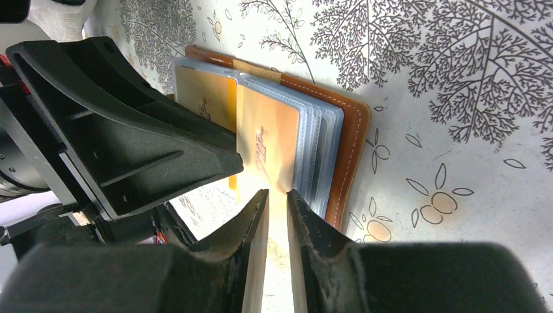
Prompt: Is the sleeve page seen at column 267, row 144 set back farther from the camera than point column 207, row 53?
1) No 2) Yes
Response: 1

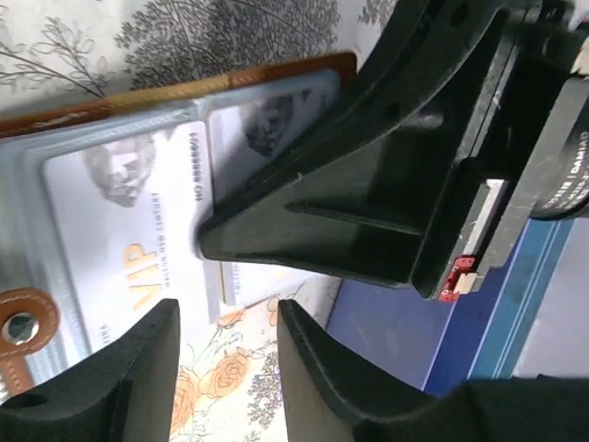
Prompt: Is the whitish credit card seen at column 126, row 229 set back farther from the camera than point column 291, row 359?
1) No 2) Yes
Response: 2

